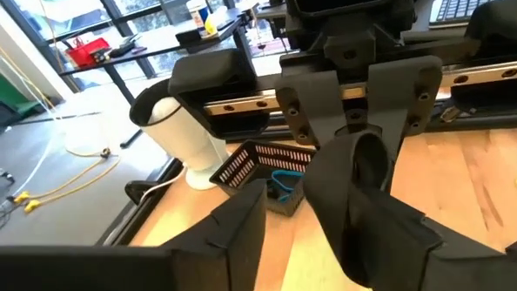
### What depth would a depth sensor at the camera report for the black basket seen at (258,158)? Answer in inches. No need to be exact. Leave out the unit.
21

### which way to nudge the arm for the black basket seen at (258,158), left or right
left

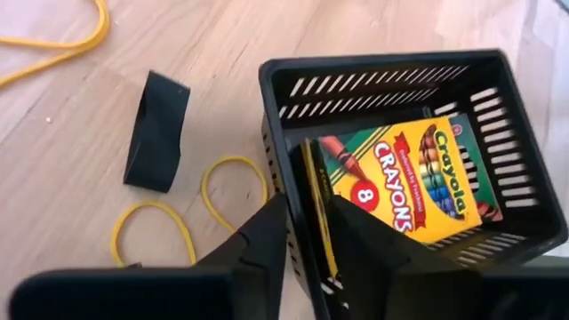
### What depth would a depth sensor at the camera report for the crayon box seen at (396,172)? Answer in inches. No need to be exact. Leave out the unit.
6

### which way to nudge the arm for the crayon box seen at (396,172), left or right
right

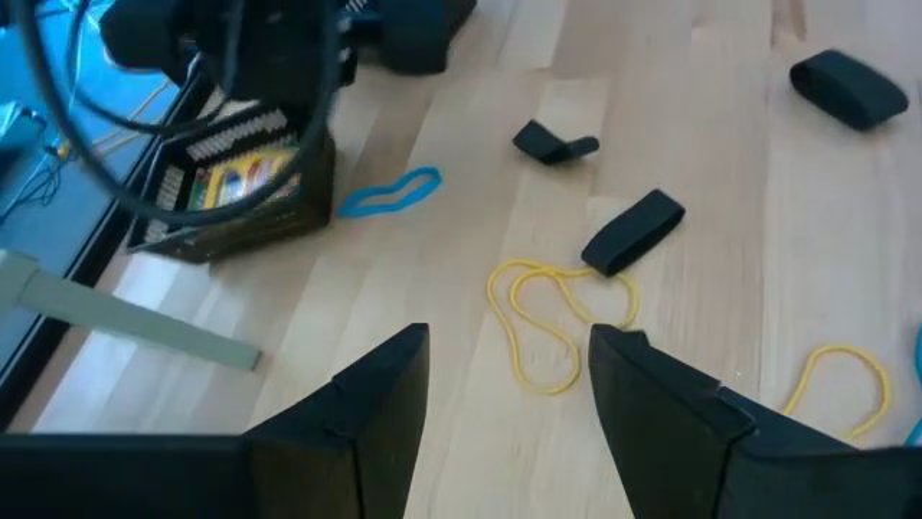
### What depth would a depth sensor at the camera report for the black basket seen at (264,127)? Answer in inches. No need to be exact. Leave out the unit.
14

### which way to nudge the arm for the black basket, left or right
left

